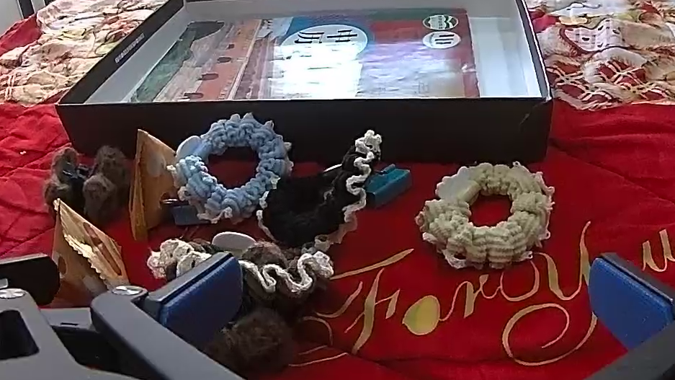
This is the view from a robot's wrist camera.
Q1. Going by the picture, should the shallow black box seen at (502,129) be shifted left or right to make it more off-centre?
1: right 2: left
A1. 1: right

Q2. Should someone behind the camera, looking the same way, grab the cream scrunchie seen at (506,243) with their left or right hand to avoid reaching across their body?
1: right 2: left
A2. 1: right

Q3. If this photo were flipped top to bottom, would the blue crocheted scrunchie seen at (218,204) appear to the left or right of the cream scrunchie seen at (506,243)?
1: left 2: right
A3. 1: left

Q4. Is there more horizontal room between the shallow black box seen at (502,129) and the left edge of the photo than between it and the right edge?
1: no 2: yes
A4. 2: yes

